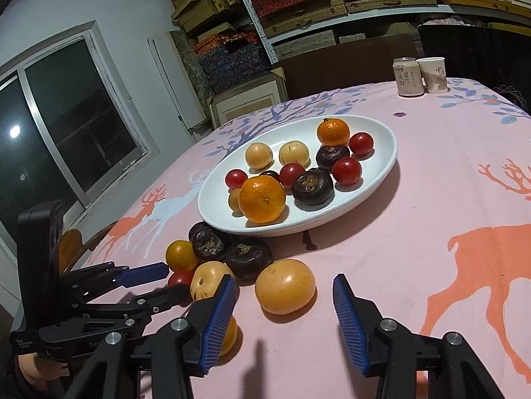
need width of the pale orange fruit about 43 millimetres
